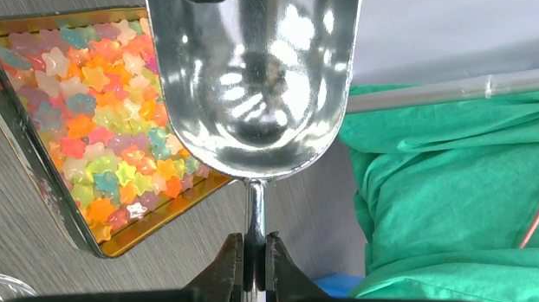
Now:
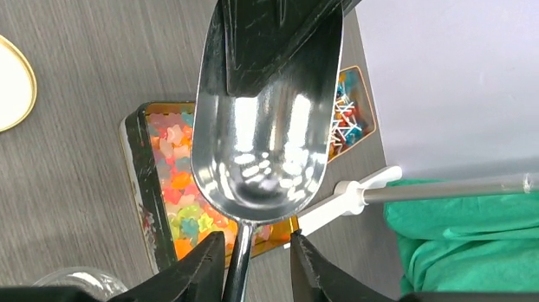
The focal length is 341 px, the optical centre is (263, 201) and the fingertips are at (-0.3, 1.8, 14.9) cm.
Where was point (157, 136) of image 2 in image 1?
[29, 68]
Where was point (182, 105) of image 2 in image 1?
[55, 17]
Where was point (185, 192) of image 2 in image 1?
[89, 141]
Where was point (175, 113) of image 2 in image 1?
[49, 30]
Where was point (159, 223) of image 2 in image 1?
[57, 192]
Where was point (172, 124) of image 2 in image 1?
[47, 47]
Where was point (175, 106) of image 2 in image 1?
[45, 19]
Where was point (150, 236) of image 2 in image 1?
[53, 206]
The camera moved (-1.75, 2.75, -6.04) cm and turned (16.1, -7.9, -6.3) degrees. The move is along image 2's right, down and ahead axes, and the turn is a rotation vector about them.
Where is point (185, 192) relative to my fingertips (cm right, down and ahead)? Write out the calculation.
In image 1: (89, 141)
Lens distortion: small
Without the rotation = (89, 141) rotated by (-16.1, 7.9, 6.3) degrees = (149, 223)
Disparity in x = 149 - 185 = -36 px
Pixels from centre = 149 - 263 = -114 px
Depth = (focal length × move right - pixels from centre × move ahead) / disparity = (341 × (-1.75) - (-114) × (-6.04)) / (-36) = (-596.75 - 688.56) / (-36) = -1285.31 / (-36) = 35.7 cm
Right of the camera = (x - centre x) × depth / focal length = (185 - 263) × 35.7 / 341 = -8.2 cm
Down from the camera = (y - centre y) × depth / focal length = (192 - 201) × 35.7 / 341 = -0.9 cm
From the fingertips = (right, down, depth) - fingertips = (-8.2, -0.9, 35.7) - (-0.3, 1.8, 14.9) = (-7.9, -2.7, 20.8) cm
Is that point where the fingertips would close? no
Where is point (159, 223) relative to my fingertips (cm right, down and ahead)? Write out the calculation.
In image 1: (57, 192)
Lens distortion: small
Without the rotation = (57, 192) rotated by (-16.1, 7.9, 6.3) degrees = (110, 267)
Disparity in x = 110 - 159 = -49 px
Pixels from centre = 110 - 263 = -153 px
Depth = (focal length × move right - pixels from centre × move ahead) / disparity = (341 × (-1.75) - (-153) × (-6.04)) / (-49) = (-596.75 - 924.12) / (-49) = -1520.87 / (-49) = 31.0 cm
Right of the camera ≈ -9.6 cm
Down from the camera ≈ 2.1 cm
From the fingertips = (right, down, depth) - fingertips = (-9.6, 2.1, 31.0) - (-0.3, 1.8, 14.9) = (-9.3, 0.3, 16.1) cm
Is that point where the fingertips would close? no
